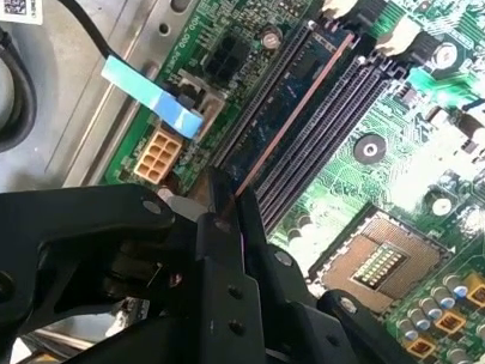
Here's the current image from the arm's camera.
Tell me the distance from the camera to point (451,356). Answer in a sentence. The image puts point (451,356) at a depth of 0.228 metres.
For this photo, is point (85,67) or point (217,293) closer to the camera? Answer in a sentence. Point (85,67) and point (217,293) differ in depth, and the closer of them is point (217,293).
Is the gap between the camera and the ram at (285,123) smaller than 0.09 metres? No.
How much distance separates the camera from point (263,106)? Answer in a sentence. The camera is separated from point (263,106) by 0.164 metres.
I want to know how far point (277,82) is from the camera. Answer in a sentence. The camera sees point (277,82) at a depth of 0.160 metres.
What is the depth value of point (422,149)? Answer in a sentence. The z-distance from the camera to point (422,149) is 0.181 metres.
Can you tell how far point (184,161) is from the camera? Answer in a sentence. The depth of point (184,161) is 0.174 metres.
Kindly provide the distance between point (277,82) and the ram at (285,123). Answer in a sentence. Measured point to point, point (277,82) and the ram at (285,123) are 0.015 metres apart.
